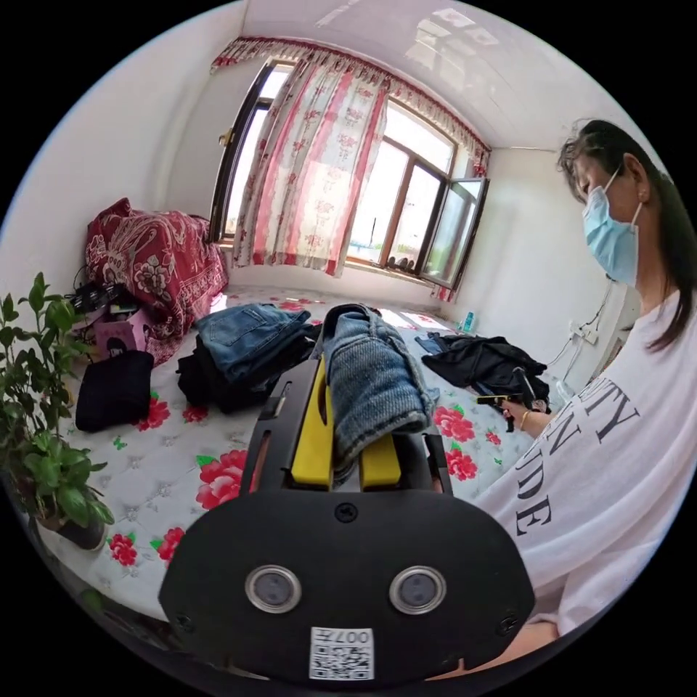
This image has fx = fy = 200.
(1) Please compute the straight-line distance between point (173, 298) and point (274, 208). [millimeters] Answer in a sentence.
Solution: Point (173, 298) and point (274, 208) are 1129 mm apart.
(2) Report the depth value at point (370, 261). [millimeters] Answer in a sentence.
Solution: From the viewpoint of this photo, point (370, 261) is 2129 mm away.
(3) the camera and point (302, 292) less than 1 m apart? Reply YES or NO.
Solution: NO
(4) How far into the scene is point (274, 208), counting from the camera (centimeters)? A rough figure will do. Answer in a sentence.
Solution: The distance from the camera to point (274, 208) is 127 cm.
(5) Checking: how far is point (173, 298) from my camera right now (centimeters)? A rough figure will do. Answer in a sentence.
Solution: The camera is separated from point (173, 298) by 60 cm.
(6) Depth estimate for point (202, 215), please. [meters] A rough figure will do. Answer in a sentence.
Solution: Point (202, 215) sits 1.08 m from the camera.
